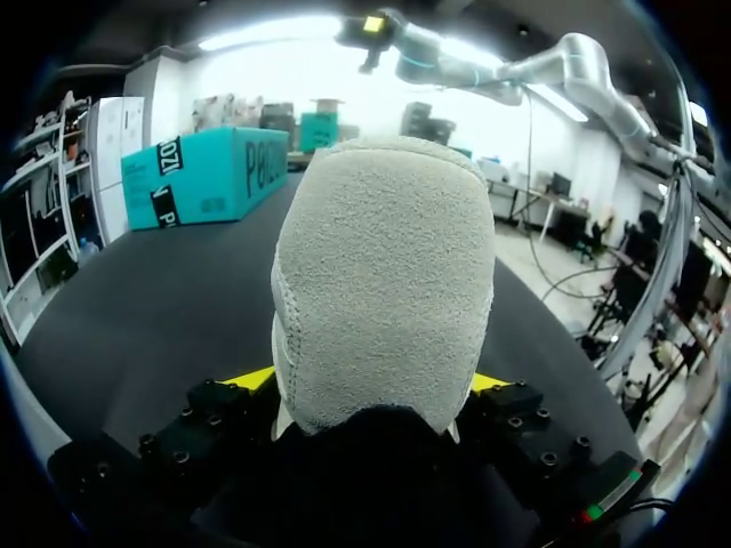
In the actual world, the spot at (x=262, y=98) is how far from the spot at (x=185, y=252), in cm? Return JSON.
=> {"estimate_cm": 321.6}
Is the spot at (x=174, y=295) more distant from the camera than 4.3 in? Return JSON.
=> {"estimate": true}
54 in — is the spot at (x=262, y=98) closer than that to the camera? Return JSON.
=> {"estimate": false}
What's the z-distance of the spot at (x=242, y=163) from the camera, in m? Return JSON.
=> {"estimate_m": 0.329}
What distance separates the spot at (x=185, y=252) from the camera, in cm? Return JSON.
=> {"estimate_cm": 24.9}
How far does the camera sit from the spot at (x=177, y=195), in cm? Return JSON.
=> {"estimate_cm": 29.9}
